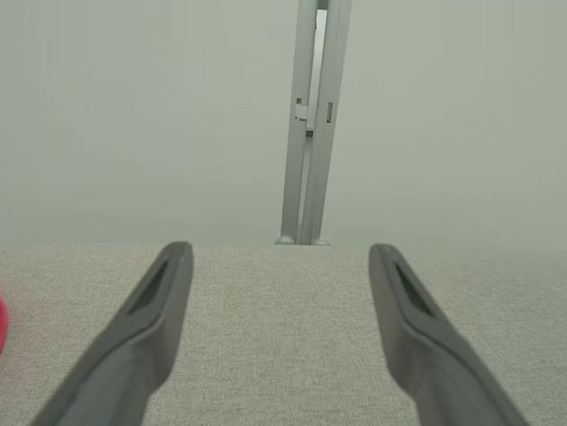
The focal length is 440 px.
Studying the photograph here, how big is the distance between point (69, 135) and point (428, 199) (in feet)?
2.221

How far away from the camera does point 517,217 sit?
92.7cm

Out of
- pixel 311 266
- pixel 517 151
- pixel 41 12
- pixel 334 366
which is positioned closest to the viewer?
pixel 334 366

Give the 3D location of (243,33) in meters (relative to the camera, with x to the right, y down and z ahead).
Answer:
(-0.066, -0.295, 0.733)

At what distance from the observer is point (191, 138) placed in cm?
78.3

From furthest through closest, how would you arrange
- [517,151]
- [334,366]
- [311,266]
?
1. [517,151]
2. [311,266]
3. [334,366]

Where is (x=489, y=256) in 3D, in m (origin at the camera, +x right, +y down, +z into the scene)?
(0.255, 0.054, 0.553)

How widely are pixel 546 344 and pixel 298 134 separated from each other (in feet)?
1.779

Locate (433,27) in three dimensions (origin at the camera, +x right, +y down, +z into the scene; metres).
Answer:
(0.252, -0.313, 0.762)

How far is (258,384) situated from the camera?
0.299 m

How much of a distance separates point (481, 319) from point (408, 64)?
523 mm

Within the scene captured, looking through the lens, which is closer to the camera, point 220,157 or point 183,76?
point 183,76

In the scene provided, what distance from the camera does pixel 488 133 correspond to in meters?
0.846

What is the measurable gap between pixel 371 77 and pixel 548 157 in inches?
15.93

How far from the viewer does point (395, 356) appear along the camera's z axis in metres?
0.088

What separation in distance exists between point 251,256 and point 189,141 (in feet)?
1.201

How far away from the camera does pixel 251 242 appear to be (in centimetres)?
87.3

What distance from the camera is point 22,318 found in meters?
0.348

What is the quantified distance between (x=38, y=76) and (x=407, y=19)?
618 millimetres

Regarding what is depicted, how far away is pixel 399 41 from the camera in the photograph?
2.502 feet

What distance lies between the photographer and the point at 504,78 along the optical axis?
2.663 ft

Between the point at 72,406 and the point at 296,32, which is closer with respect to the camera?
the point at 72,406

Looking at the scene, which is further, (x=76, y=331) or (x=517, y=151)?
(x=517, y=151)
